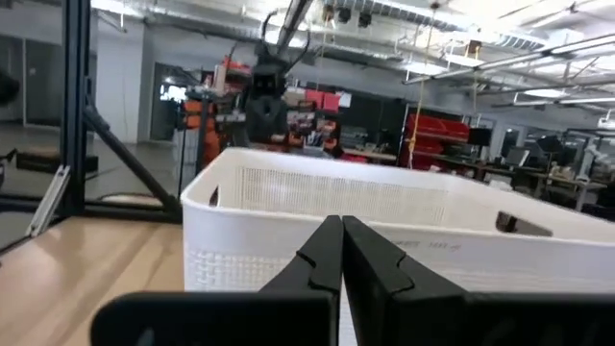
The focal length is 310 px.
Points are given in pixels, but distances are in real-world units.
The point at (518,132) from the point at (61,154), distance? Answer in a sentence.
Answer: The estimated distance from the point at (61,154) to the point at (518,132) is 5.87m.
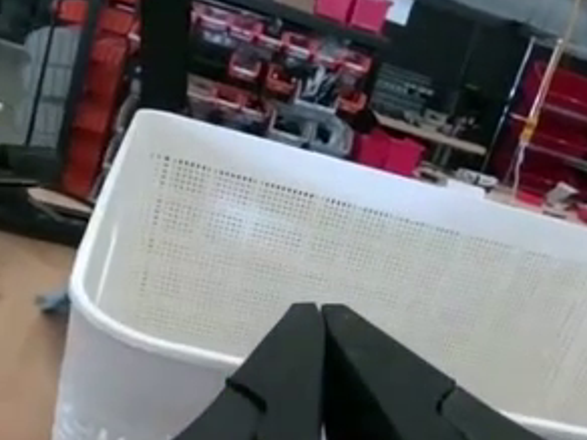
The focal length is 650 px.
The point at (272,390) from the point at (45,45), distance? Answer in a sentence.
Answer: The estimated distance from the point at (45,45) to the point at (272,390) is 2.67m.
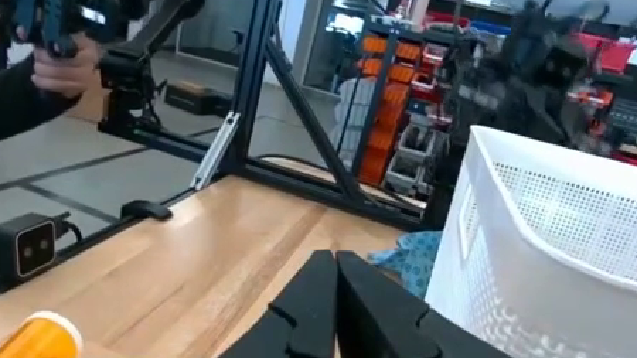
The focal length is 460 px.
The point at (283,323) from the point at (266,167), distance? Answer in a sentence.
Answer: The estimated distance from the point at (266,167) to the point at (283,323) is 0.76m.
